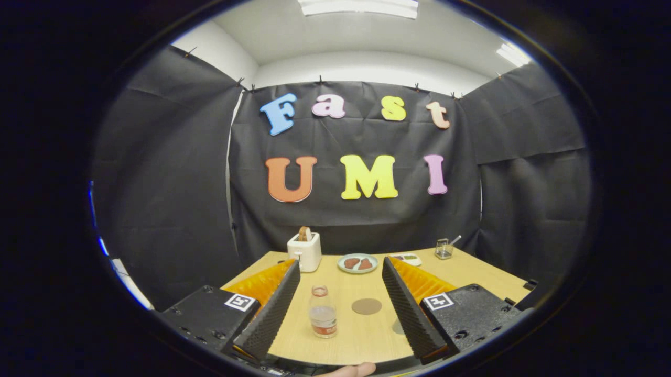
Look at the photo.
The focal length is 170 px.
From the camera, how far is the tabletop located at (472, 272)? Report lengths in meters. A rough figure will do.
0.51

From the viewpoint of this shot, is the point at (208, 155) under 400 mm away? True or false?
false

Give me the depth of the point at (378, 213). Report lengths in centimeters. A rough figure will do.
101

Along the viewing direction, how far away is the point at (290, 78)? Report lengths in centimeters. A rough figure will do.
107

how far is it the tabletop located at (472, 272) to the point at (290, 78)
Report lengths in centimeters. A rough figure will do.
189

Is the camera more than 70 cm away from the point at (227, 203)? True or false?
true

